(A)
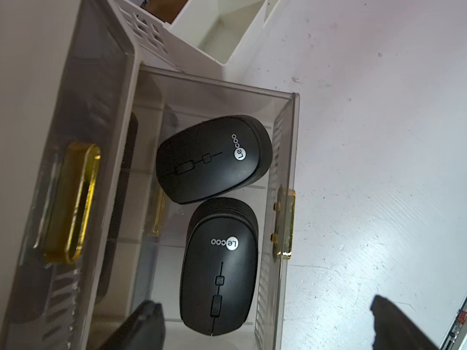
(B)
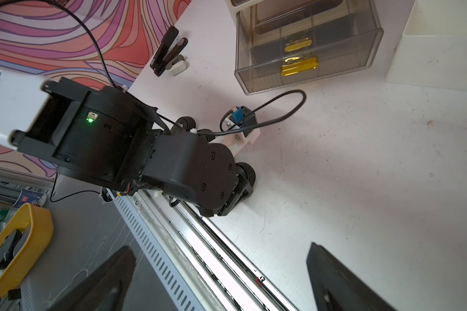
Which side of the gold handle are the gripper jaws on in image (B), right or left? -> left
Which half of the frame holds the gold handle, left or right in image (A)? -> left
